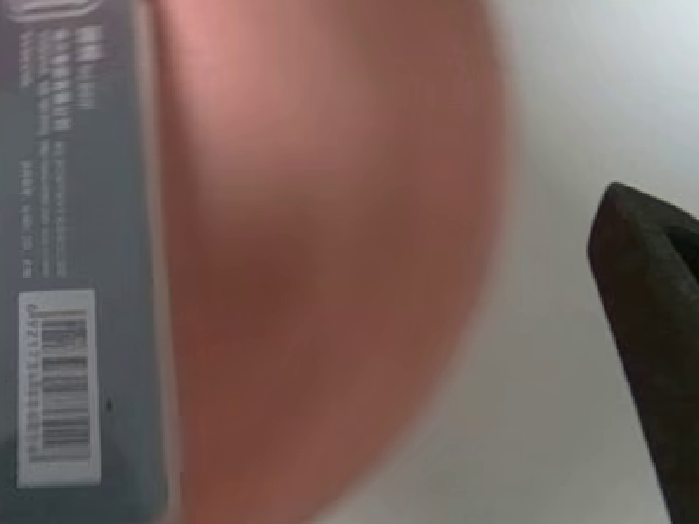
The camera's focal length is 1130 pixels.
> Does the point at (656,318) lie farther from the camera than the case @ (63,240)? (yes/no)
No.
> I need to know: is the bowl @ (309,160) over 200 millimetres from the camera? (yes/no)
Yes.
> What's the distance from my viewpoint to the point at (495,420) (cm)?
The depth is 26.2 centimetres.
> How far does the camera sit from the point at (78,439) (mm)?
I'd estimate 176 millimetres.
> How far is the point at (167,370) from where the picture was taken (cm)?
18.6 centimetres.
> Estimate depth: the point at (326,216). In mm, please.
It's 235 millimetres away.
